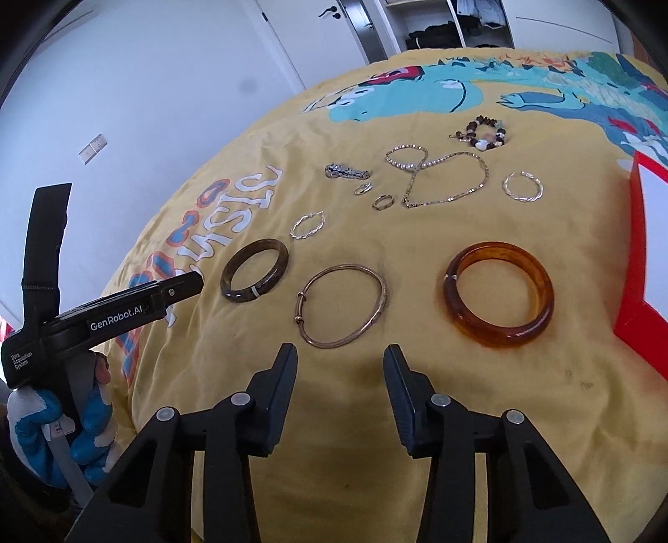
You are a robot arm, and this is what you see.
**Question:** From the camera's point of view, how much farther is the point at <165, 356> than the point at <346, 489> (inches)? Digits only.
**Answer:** 4.2

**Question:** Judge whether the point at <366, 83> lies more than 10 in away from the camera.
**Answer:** Yes

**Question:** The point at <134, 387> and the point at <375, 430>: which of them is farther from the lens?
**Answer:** point at <134, 387>

